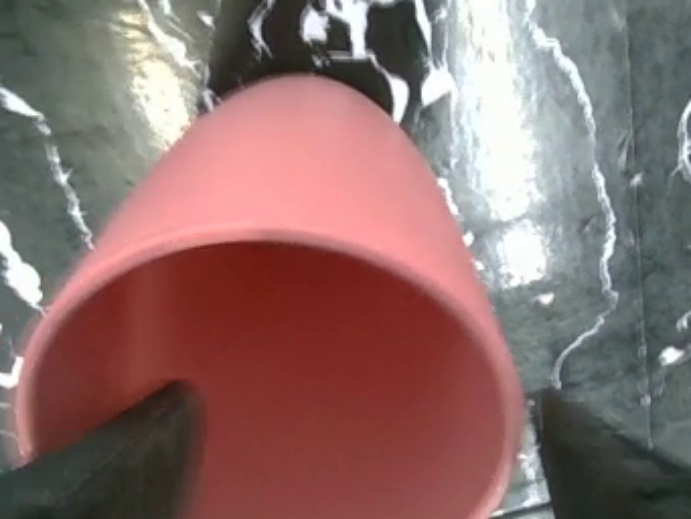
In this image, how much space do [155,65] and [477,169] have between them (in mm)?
87

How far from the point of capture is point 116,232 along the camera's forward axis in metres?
0.120

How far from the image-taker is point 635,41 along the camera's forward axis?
198 millimetres

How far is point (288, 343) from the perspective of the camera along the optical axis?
18.9cm

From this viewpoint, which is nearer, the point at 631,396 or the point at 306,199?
the point at 306,199

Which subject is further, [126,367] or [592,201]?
[592,201]

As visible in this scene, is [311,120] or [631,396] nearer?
[311,120]

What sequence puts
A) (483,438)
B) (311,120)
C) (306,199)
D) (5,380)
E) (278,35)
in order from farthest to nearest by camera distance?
(5,380), (278,35), (311,120), (483,438), (306,199)

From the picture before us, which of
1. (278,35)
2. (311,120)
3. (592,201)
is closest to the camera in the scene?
(311,120)

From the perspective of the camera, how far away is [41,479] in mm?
91

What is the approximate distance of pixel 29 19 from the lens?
0.193 meters

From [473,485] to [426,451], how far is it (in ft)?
0.057

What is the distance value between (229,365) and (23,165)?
0.084 m

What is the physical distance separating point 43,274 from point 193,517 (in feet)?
0.364

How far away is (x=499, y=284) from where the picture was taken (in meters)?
0.231

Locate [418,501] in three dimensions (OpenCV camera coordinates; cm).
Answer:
(1.4, 4.5, 14.4)

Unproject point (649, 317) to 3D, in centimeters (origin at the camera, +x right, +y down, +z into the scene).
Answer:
(9.3, 1.8, 23.8)

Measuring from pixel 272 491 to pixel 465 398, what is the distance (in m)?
0.042

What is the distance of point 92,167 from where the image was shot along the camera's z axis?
212 mm

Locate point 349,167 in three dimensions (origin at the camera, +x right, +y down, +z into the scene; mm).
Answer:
(1, -15, 132)

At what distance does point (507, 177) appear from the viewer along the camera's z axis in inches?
8.46

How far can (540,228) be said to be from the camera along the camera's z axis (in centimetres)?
22.3

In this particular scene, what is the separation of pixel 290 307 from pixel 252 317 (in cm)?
1.3
